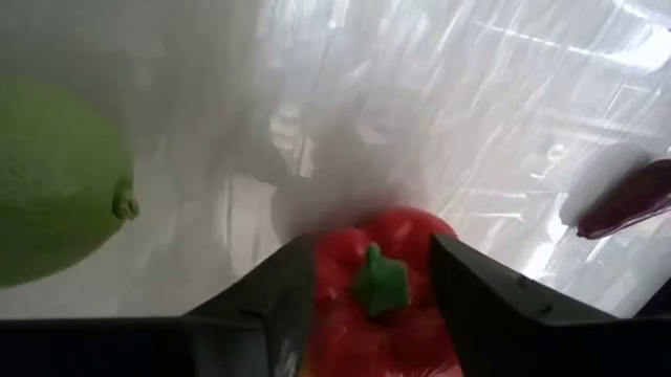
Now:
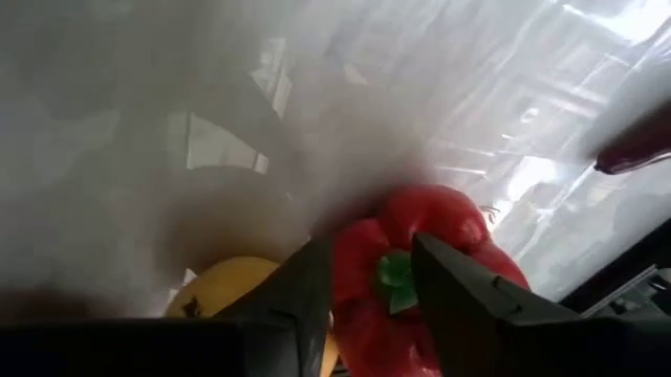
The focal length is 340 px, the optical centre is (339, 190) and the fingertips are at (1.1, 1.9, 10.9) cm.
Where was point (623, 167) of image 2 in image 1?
[600, 233]
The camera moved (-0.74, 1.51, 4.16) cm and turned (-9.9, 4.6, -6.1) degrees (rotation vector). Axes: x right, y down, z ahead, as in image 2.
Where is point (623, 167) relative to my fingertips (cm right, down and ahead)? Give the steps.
In image 1: (600, 233)
Lens distortion: small
Corrected for the turn = (600, 233) rotated by (9.9, -4.6, 6.1) degrees = (554, 198)
Shift in x = 554 - 623 = -69 px
Pixels from centre = 554 - 339 = 215 px
Depth = (focal length · move right - pixels from centre · move ahead) / shift = (340 · (-0.74) - 215 · 4.16) / (-69) = (-251.6 - 894.4) / (-69) = -1146 / (-69) = 16.6 cm
Right of the camera ≈ 14.0 cm
Down from the camera ≈ -1.2 cm
From the fingertips = (right, down, depth) - fingertips = (14.0, -1.2, 16.6) - (1.1, 1.9, 10.9) = (12.9, -3.1, 5.7) cm
Would closing now pinch that exact spot? no
